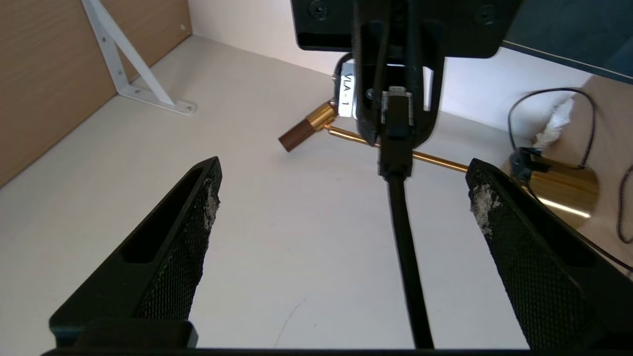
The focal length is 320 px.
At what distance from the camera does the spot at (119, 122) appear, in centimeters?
I'd estimate 63.0 cm.
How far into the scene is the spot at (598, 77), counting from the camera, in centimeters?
I'd say 54.7 cm.
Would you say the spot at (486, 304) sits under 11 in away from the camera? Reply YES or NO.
NO
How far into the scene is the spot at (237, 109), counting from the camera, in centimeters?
69.5 cm or so.
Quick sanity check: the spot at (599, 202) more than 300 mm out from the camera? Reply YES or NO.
YES
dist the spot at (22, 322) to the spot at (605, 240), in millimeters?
I'd say 762 mm.
